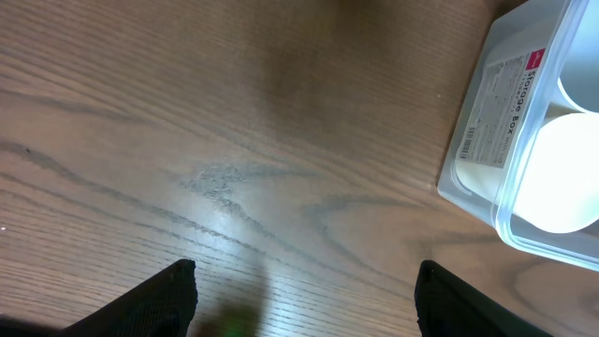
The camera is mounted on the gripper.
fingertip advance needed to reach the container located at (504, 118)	12 centimeters
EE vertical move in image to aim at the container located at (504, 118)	up
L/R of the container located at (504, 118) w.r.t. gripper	right
